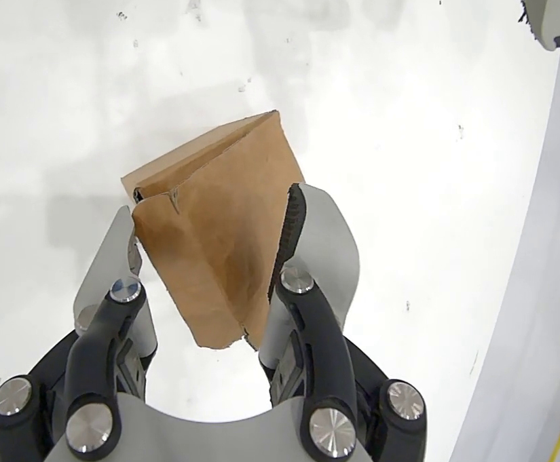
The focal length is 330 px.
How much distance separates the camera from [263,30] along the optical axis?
229 mm

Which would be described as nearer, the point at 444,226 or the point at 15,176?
the point at 15,176

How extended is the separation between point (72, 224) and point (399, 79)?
282mm

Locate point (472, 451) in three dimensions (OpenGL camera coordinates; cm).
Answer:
(89.2, -103.7, -173.8)

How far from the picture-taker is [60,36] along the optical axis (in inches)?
6.81

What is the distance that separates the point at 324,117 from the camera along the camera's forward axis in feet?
0.87

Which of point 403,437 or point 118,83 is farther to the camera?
point 118,83

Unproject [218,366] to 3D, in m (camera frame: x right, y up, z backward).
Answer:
(-0.052, -0.108, -0.268)

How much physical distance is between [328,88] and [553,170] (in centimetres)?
172.3

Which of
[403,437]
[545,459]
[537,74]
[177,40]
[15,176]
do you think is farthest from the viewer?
[545,459]

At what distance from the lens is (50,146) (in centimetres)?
18.3

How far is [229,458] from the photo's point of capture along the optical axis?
59 millimetres

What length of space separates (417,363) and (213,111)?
324 millimetres

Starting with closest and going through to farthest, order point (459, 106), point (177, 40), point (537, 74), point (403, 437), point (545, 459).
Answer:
point (403, 437) → point (177, 40) → point (459, 106) → point (537, 74) → point (545, 459)

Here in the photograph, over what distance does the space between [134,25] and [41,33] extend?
0.06m

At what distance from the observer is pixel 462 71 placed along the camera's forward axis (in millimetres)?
322

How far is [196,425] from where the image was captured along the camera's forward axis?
0.06m

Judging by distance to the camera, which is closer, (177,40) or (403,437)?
(403,437)

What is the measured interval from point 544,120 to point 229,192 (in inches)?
16.53

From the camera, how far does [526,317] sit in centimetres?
168.8

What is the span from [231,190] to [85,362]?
7.7 centimetres

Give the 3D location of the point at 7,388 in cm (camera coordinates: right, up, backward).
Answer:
(-5.9, -3.5, -6.6)

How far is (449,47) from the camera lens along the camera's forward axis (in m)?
0.31
